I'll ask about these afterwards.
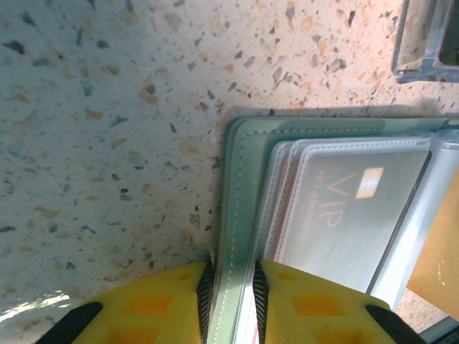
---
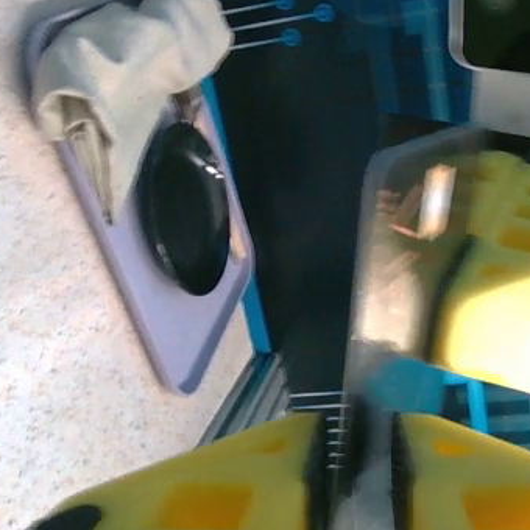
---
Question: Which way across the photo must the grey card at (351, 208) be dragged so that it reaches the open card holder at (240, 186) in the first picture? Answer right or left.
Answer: Left.

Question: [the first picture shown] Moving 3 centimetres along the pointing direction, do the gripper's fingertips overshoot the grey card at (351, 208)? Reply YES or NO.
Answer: YES.

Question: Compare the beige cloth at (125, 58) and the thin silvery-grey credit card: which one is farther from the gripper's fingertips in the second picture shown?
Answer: The beige cloth.

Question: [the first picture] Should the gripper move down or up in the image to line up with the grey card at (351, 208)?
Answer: Up.

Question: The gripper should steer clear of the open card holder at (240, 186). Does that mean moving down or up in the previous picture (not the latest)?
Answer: Down.

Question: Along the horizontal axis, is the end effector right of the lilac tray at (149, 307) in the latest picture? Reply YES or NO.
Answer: YES.

